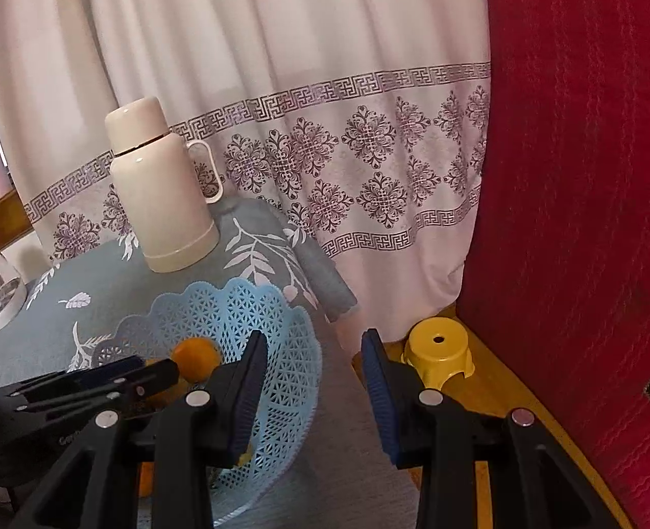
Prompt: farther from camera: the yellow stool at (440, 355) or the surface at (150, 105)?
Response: the yellow stool at (440, 355)

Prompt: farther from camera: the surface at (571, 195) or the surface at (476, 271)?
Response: the surface at (476, 271)

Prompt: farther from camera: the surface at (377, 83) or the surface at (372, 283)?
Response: the surface at (372, 283)

